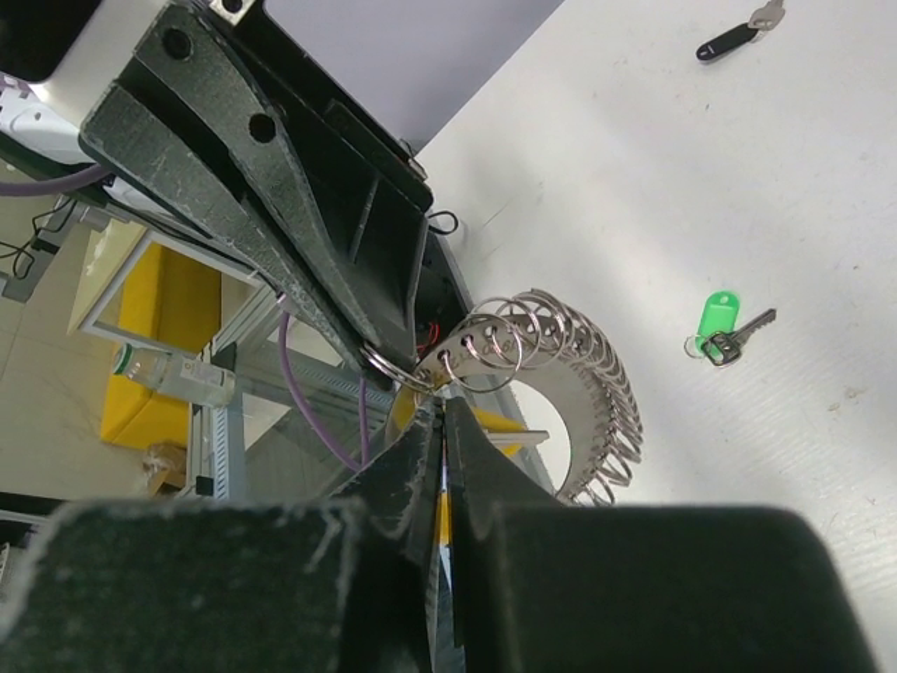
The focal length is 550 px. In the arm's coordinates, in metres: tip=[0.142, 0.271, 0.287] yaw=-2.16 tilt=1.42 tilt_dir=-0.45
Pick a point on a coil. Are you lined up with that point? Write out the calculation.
Coil: at (534, 340)
Spot straight below the gripper: (741, 527)
Gap right in the picture ≈ 0.015 m (measured in the arm's xy plane; from this camera angle, the point appears left of the landing spot)
Gap up in the picture ≈ 0.024 m
Picture right, in the arm's axes = (cos(yaw), sin(yaw)) = (cos(-2.16), sin(-2.16)) = (-0.556, -0.831)
Picture up, in the arm's axes = (-sin(yaw), cos(yaw)) = (0.831, -0.556)
Move = gap right · picture right + gap up · picture up = 0.015 · (-0.556, -0.831) + 0.024 · (0.831, -0.556) = (0.012, -0.026) m
Target = tip + move = (0.142, 0.271) + (0.012, -0.026) = (0.154, 0.245) m
Distance to move = √(0.012² + (-0.026)²) = 0.029 m
Lined up (within 0.02 m)? 0.029 ≥ 0.02, so no
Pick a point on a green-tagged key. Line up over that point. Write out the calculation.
Green-tagged key: at (721, 309)
Spot straight below the gripper: (741, 527)
Gap right in the picture ≈ 0.020 m (measured in the arm's xy plane; from this camera angle, the point appears left of the landing spot)
Gap up in the picture ≈ 0.146 m
Picture right, in the arm's axes = (cos(yaw), sin(yaw)) = (cos(-2.16), sin(-2.16)) = (-0.556, -0.831)
Picture up, in the arm's axes = (-sin(yaw), cos(yaw)) = (0.831, -0.556)
Move = gap right · picture right + gap up · picture up = 0.020 · (-0.556, -0.831) + 0.146 · (0.831, -0.556) = (0.110, -0.098) m
Target = tip + move = (0.142, 0.271) + (0.110, -0.098) = (0.252, 0.173) m
Distance to move = √(0.110² + (-0.098)²) = 0.147 m
Lined up to begin with (within 0.02 m)? 0.147 ≥ 0.02, so no
